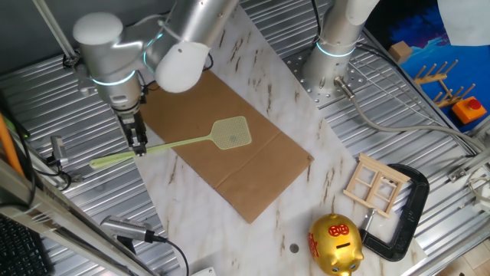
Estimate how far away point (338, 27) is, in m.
0.986
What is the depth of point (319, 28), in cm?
105.5
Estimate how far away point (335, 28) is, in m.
0.992
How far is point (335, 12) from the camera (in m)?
0.959
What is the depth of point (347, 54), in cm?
108.0
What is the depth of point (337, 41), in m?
1.024
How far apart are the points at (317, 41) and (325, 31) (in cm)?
6.2
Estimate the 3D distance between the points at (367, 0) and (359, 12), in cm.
3.8
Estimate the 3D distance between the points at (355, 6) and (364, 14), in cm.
6.2
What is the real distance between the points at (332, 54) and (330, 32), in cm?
7.9
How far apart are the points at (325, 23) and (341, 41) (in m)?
0.067
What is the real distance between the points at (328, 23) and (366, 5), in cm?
12.1
